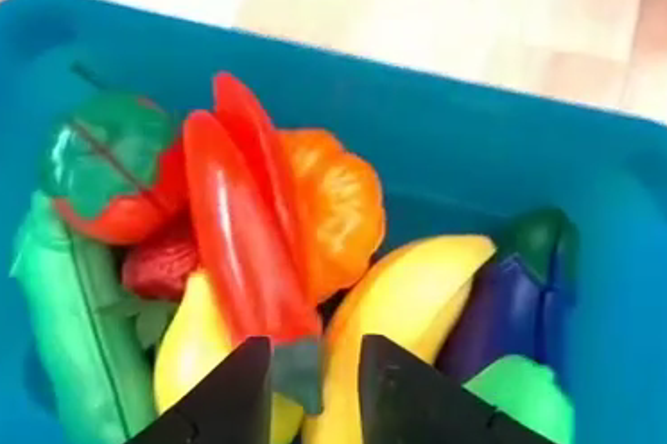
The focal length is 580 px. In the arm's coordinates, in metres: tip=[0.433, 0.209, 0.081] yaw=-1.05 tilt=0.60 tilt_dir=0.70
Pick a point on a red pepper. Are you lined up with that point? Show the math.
Red pepper: at (233, 219)
Going straight down, the gripper lands at: (323, 371)
Offset right in the image ≈ -0.020 m
Offset up in the image ≈ 0.034 m
Image right, in the arm's axes = (cos(yaw), sin(yaw)) = (cos(-1.05), sin(-1.05)) = (0.498, -0.867)
Image up, in the arm's axes = (-sin(yaw), cos(yaw)) = (0.867, 0.498)
Move = offset right × image right + offset up × image up = -0.020 × (0.498, -0.867) + 0.034 × (0.867, 0.498) = (0.020, 0.034) m
New position = tip + move = (0.433, 0.209) + (0.020, 0.034) = (0.453, 0.243) m
Length of the move = √(0.020² + 0.034²) = 0.039 m
Lined up (within 0.02 m)? 0.039 ≥ 0.02, so no
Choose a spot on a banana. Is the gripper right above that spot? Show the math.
Banana: at (404, 321)
Going straight down, the gripper lands at: (323, 371)
Offset right in the image ≈ 0.020 m
Offset up in the image ≈ 0.013 m
Image right, in the arm's axes = (cos(yaw), sin(yaw)) = (cos(-1.05), sin(-1.05)) = (0.498, -0.867)
Image up, in the arm's axes = (-sin(yaw), cos(yaw)) = (0.867, 0.498)
Move = offset right × image right + offset up × image up = 0.020 × (0.498, -0.867) + 0.013 × (0.867, 0.498) = (0.021, -0.011) m
New position = tip + move = (0.433, 0.209) + (0.021, -0.011) = (0.454, 0.198) m
Length of the move = √(0.021² + (-0.011)²) = 0.024 m
Lined up (within 0.02 m)? 0.024 ≥ 0.02, so no
